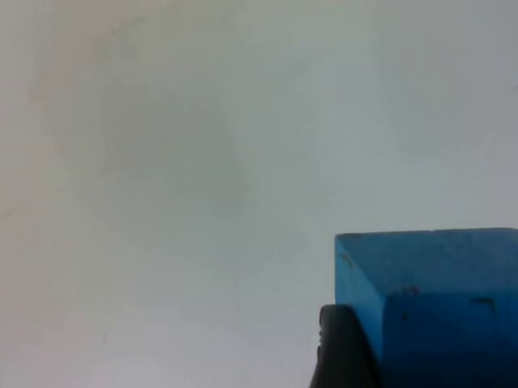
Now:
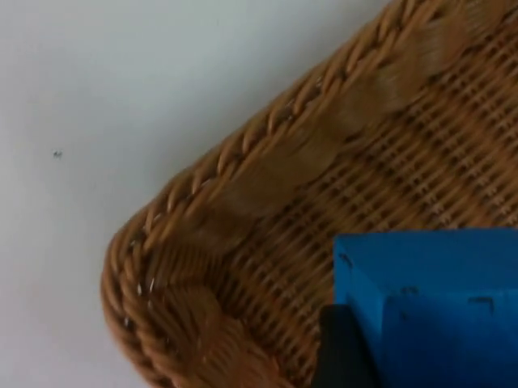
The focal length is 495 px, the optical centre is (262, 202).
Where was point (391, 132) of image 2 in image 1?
out of view
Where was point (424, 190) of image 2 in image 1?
out of view
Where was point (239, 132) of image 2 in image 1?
out of view
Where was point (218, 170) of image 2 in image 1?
out of view
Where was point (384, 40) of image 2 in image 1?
out of view
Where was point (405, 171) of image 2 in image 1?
out of view
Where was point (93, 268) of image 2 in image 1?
out of view
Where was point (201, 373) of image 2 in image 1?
out of view
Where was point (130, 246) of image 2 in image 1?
out of view
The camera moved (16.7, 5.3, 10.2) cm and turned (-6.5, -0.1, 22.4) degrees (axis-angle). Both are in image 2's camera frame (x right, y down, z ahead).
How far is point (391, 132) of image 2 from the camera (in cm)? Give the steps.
Match in image 1: out of view, so can't triangulate
Depth by eye: about 22.8 cm
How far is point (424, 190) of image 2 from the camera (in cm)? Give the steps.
Match in image 1: out of view, so can't triangulate
Depth by eye: about 22.8 cm
